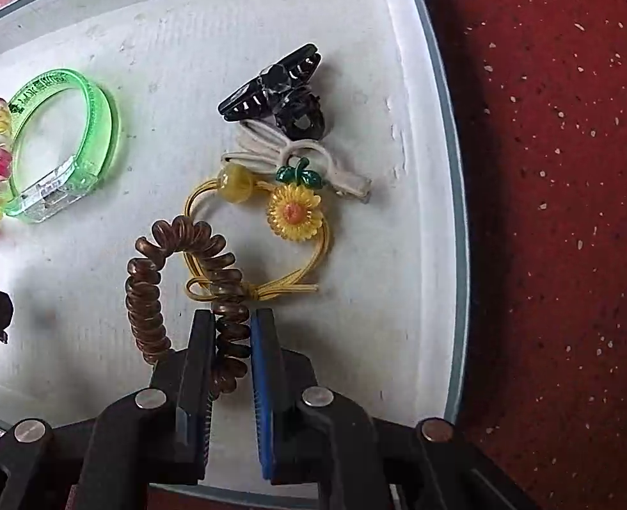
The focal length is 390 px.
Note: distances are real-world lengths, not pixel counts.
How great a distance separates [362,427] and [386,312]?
0.201ft

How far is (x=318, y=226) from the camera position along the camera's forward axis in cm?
12.9

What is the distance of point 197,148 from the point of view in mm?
142

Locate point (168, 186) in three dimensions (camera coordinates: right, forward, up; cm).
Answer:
(-5.5, 14.1, 2.6)

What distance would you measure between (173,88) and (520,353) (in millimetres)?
170

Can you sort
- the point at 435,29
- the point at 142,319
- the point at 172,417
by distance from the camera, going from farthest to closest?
1. the point at 435,29
2. the point at 142,319
3. the point at 172,417

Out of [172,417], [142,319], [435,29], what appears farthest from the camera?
[435,29]

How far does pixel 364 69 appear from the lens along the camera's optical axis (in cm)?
13.9

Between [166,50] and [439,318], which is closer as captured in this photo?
[439,318]

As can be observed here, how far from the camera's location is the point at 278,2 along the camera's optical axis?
5.72 inches

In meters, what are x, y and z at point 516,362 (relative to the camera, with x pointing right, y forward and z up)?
(0.075, 0.126, -0.039)

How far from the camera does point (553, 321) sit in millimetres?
125

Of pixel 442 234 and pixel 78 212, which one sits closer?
pixel 442 234

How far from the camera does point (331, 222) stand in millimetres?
134

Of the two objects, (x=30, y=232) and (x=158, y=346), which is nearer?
(x=158, y=346)

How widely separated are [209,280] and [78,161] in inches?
2.83

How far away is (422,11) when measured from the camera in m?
0.10

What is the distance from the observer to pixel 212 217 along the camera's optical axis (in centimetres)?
13.8

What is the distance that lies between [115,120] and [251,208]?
0.244 ft

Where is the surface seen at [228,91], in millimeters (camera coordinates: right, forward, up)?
(-32, 143, 64)

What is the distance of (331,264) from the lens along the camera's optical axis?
0.13m

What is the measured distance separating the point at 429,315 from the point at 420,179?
4.6cm

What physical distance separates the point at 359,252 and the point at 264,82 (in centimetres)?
6.5
